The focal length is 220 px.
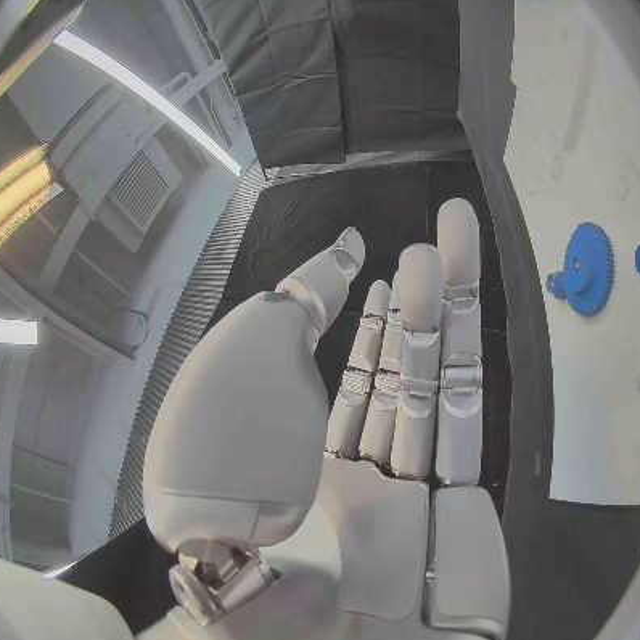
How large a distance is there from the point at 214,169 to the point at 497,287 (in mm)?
2600

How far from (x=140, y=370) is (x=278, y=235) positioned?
1.15 m

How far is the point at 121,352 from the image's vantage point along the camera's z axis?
1163 millimetres

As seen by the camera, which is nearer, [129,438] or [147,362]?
[129,438]

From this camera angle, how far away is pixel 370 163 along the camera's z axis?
1199 mm

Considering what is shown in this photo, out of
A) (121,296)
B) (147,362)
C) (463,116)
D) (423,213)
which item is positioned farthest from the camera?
(121,296)

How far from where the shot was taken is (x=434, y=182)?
98.5 cm

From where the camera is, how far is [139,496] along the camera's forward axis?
2.526ft

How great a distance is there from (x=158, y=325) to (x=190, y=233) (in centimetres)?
72.4

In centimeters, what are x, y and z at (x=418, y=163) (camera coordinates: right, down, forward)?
(57.2, -73.0, 107.9)

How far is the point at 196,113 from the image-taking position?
6.086ft

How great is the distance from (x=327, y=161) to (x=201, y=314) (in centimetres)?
106.9

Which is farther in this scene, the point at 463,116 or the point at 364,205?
the point at 364,205

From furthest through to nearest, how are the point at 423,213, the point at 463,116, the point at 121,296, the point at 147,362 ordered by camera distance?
the point at 121,296, the point at 147,362, the point at 423,213, the point at 463,116

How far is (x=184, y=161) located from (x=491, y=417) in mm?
2818

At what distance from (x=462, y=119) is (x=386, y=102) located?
0.73m

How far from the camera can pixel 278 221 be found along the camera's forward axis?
122.1 centimetres

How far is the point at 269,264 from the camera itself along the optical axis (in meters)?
1.09

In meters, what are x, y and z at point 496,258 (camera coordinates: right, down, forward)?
(0.741, -0.215, 0.738)

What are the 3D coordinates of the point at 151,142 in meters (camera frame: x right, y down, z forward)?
(-1.508, -1.314, 1.392)

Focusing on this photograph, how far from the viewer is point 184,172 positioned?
5.991 ft

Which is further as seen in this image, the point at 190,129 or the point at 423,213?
the point at 190,129

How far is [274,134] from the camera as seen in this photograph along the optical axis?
3.846 feet
